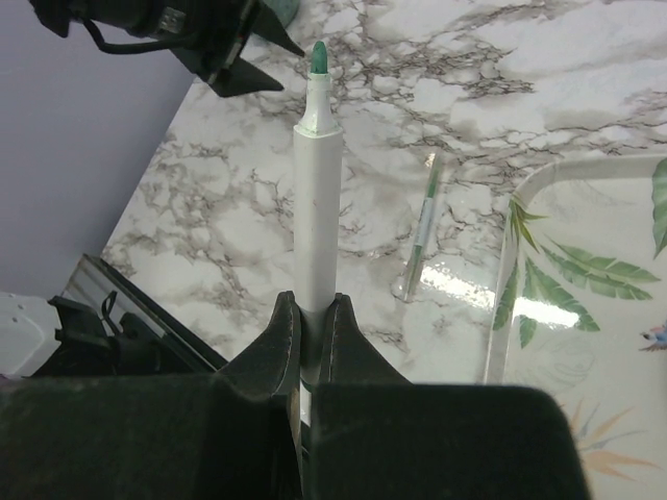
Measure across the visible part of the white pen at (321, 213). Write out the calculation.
Actual span: about 1.2 cm
Opposite edges: (294, 213), (339, 213)
Apparent span = 339 - 294 = 45 px
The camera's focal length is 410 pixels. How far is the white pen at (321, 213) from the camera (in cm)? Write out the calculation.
Distance = focal length * actual span / apparent span = 410 * 1.2 / 45 = 10.9 cm
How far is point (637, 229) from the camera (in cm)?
29.9
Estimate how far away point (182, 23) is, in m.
0.312
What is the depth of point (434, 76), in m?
0.443
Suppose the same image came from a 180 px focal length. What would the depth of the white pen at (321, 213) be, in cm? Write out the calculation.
Distance = focal length * actual span / apparent span = 180 * 1.2 / 45 = 4.8 cm
